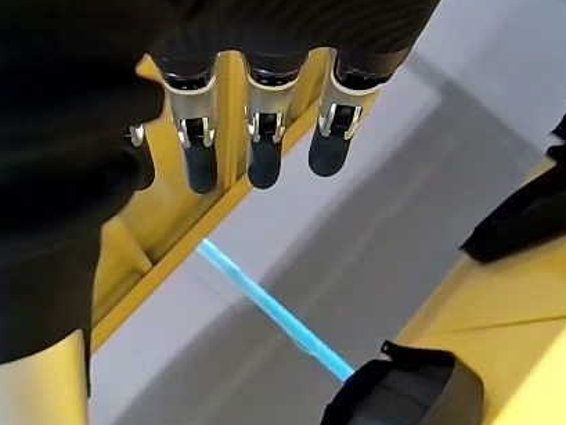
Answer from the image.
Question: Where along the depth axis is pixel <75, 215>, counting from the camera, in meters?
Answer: 0.060

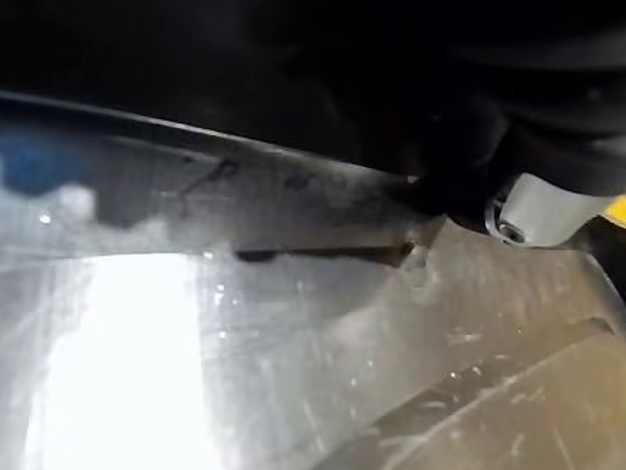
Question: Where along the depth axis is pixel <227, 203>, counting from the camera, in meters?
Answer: 0.095

